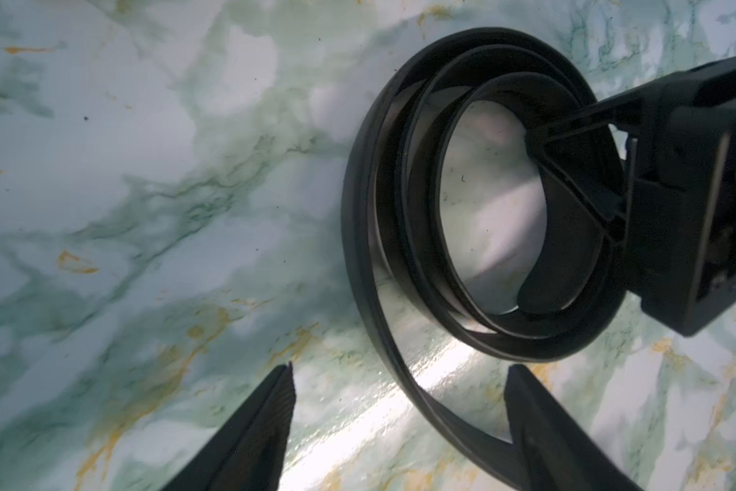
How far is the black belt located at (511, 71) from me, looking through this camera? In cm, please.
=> 16.3 centimetres.
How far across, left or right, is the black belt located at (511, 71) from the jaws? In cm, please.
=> Right by 6.0 centimetres.
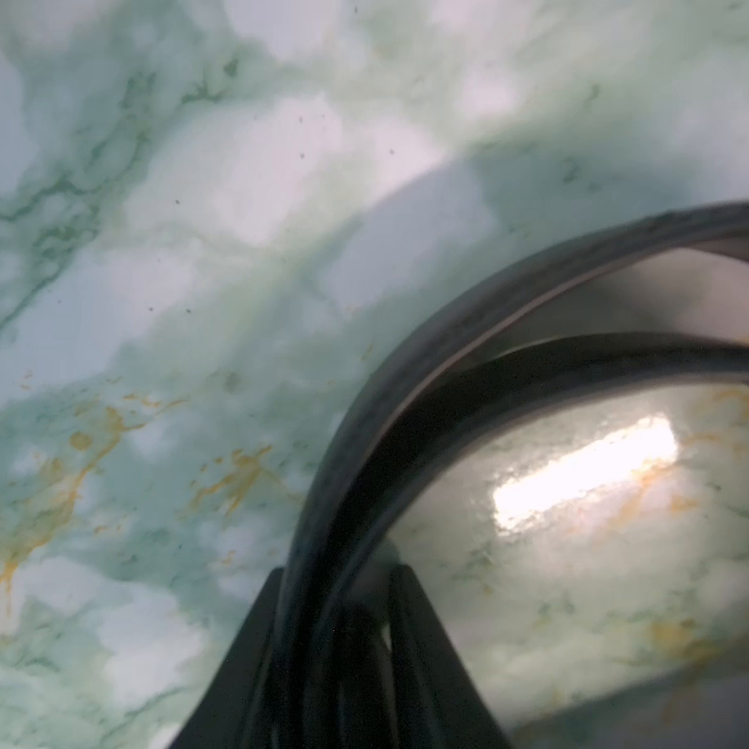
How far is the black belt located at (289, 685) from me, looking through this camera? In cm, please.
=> 7.5 centimetres.
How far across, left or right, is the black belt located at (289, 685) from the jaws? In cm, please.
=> Left by 0.7 centimetres.
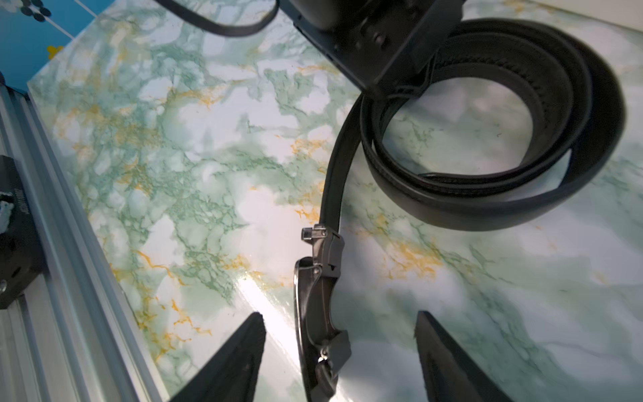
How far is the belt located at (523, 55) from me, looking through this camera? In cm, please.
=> 14.8 centimetres.
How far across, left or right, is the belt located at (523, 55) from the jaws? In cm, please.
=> Right by 12.4 centimetres.
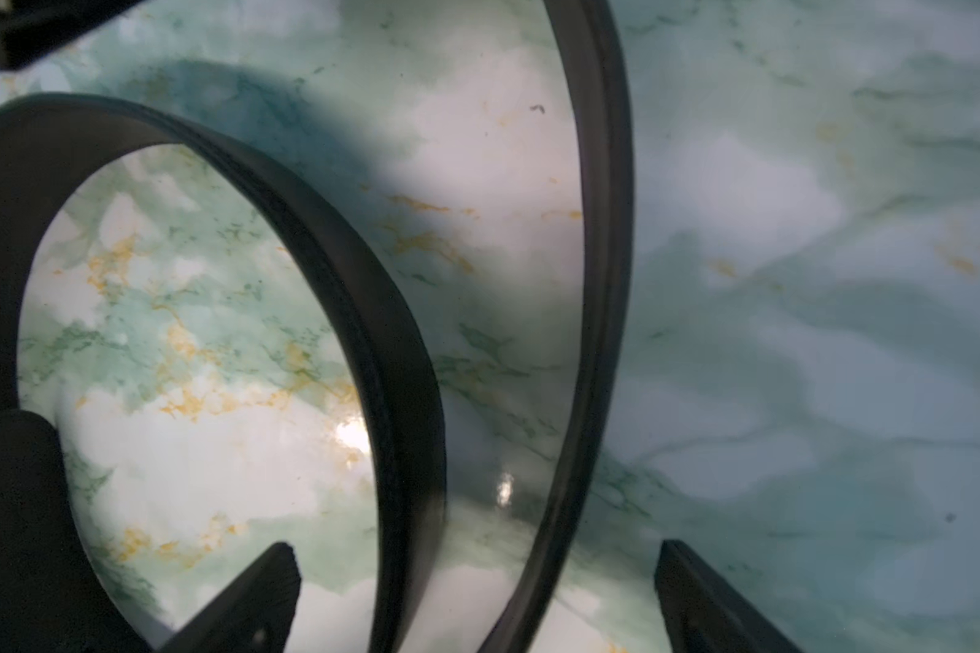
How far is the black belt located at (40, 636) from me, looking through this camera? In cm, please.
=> 15.6 centimetres.
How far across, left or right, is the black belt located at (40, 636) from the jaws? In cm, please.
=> Left by 16.1 centimetres.
